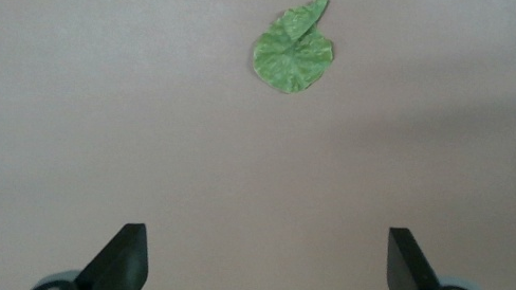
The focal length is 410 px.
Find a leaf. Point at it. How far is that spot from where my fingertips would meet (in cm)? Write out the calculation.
Where the fingertips would meet: at (268, 247), depth ≈ 16.4 cm
Leaf: at (292, 53), depth ≈ 60.9 cm
Forward = object depth - fingertip depth = 60.9 - 16.4 = 44.5 cm
Right of the fingertips ≈ 0.8 cm
Down from the fingertips ≈ -12.0 cm
Distance = √(forward² + right² + down²) = √(44.5² + 0.8² + (-12.0)²) = 46.1 cm
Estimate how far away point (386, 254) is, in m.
0.646
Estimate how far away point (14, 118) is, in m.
0.623
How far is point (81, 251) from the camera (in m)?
0.647
